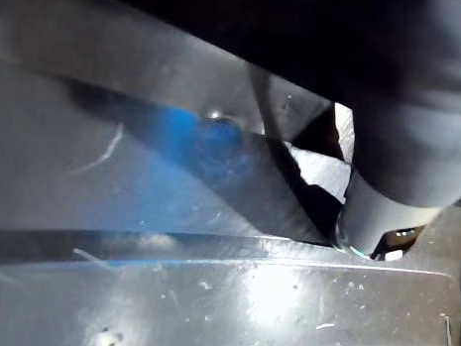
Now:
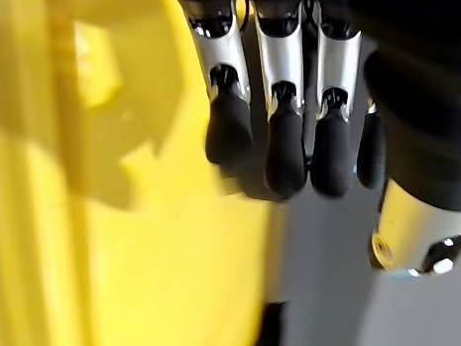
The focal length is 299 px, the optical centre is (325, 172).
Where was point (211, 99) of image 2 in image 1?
moved
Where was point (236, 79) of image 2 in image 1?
moved
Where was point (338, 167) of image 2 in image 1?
moved
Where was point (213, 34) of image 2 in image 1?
moved
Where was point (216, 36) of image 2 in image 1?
moved
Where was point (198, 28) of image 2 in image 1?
moved
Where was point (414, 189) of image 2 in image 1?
on the gripper
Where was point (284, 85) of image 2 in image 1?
moved
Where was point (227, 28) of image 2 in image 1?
moved
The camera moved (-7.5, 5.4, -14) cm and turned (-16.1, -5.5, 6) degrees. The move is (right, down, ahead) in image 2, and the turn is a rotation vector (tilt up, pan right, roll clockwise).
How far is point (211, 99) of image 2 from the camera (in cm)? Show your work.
Same point in image 1: it moved, so can't triangulate
Depth ≈ 11.4 cm
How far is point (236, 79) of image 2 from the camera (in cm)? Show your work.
Same point in image 1: it moved, so can't triangulate
Depth ≈ 11.4 cm
